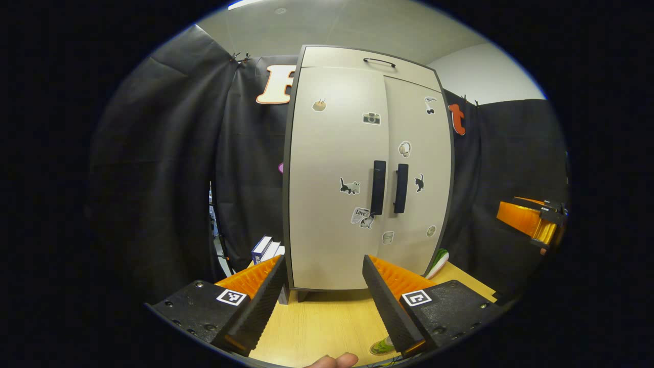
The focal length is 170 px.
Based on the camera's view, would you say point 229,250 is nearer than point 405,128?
No

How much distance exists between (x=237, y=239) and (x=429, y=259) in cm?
87.2

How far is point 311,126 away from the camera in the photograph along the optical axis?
370 mm

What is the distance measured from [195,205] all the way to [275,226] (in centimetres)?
40.0

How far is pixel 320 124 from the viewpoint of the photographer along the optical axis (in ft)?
1.211

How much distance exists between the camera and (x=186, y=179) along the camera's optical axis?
0.460 meters

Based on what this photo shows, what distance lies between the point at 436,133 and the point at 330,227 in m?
0.434

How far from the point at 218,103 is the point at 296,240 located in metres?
0.744

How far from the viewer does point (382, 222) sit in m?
0.401

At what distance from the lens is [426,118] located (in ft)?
1.229

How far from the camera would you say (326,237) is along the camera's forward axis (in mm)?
403

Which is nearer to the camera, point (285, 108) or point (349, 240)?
point (349, 240)

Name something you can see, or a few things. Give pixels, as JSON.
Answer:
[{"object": "cabinet", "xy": [368, 56]}, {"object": "wooden table", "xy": [317, 327]}]

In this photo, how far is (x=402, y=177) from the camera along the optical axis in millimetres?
358

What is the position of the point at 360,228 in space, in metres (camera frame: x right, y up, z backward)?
(0.090, -0.123, -0.400)

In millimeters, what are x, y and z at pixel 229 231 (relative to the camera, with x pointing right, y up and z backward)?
(-485, -254, -689)

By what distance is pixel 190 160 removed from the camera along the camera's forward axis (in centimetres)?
46.7

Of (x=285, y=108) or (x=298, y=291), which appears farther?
(x=285, y=108)
